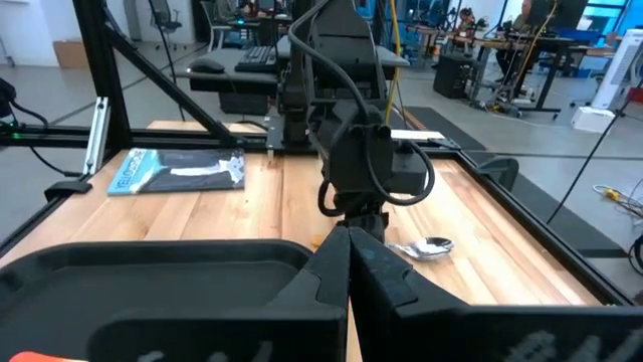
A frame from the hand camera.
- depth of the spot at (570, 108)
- Estimated at 179 inches.
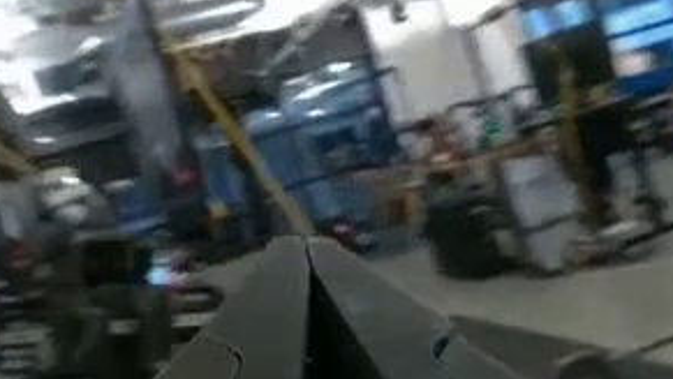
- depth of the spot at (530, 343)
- Estimated at 147 inches.
